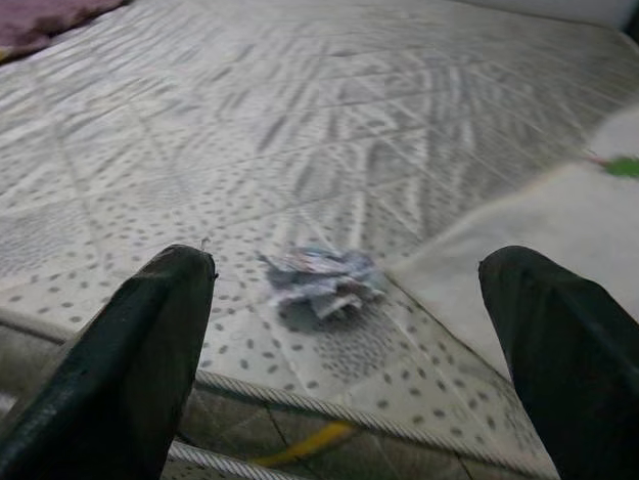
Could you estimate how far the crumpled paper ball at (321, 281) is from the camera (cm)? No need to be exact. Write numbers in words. thirty-four centimetres
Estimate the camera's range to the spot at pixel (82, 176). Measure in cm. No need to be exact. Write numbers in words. forty-four centimetres
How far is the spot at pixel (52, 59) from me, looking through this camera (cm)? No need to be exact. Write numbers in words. sixty-four centimetres
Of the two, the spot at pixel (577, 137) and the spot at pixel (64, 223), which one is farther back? the spot at pixel (577, 137)
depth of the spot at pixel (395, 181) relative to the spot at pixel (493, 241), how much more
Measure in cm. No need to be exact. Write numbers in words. sixteen centimetres
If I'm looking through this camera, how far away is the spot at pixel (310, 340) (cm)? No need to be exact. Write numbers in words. thirty-three centimetres
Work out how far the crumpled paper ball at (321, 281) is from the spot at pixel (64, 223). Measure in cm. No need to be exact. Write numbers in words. twenty-five centimetres
